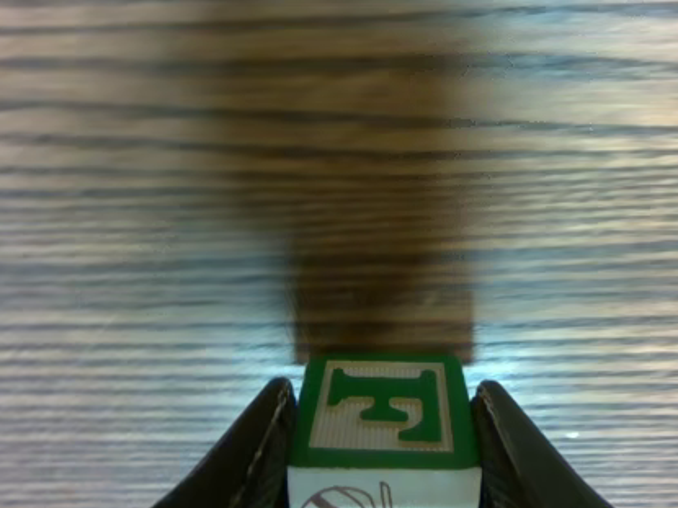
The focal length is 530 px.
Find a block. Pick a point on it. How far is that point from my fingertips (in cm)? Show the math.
Where the fingertips would meet: at (383, 411), depth ≈ 9.5 cm
Block: at (383, 450), depth ≈ 8.0 cm
Forward = object depth - fingertip depth = 8.0 - 9.5 = -1.5 cm
Right of the fingertips ≈ 0.0 cm
Down from the fingertips ≈ 0.0 cm
Distance = √(forward² + right² + down²) = √((-1.5)² + 0.0² + 0.0²) = 1.5 cm
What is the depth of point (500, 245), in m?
0.099
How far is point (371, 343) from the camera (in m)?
0.105
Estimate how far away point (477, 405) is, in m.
0.088
